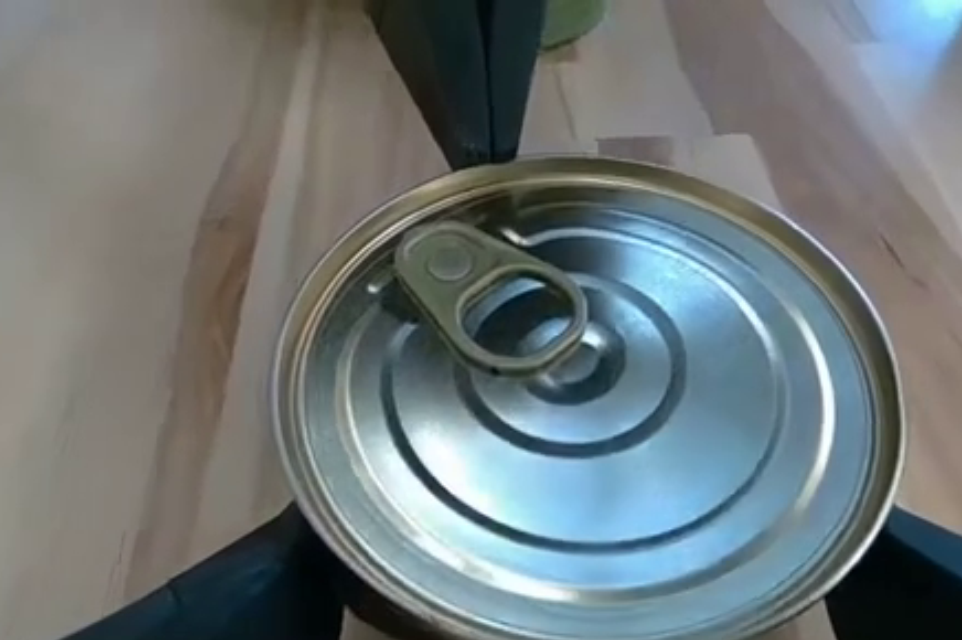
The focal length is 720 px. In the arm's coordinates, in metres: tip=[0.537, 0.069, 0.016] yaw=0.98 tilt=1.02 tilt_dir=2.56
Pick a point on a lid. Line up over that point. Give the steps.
Lid: pixel (594, 471)
Going straight down, the gripper lands at: (586, 522)
Gap right in the picture ≈ 0.000 m
Gap up in the picture ≈ -0.005 m (as if seen from straight overhead; perspective puts the point's pixel above the landing spot)
Picture right, in the arm's axes = (cos(yaw), sin(yaw)) = (cos(0.98), sin(0.98)) = (0.557, 0.830)
Picture up, in the arm's axes = (-sin(yaw), cos(yaw)) = (-0.830, 0.557)
Move = gap right × picture right + gap up × picture up = 0.000 × (0.557, 0.830) + (-0.005) × (-0.830, 0.557) = (0.004, -0.003) m
Goal = tip + move = (0.537, 0.069) + (0.004, -0.003) = (0.541, 0.066) m
Length of the move = √(0.004² + (-0.003)²) = 0.005 m
Lined up already (within 0.02 m)? 0.005 < 0.02, so yes
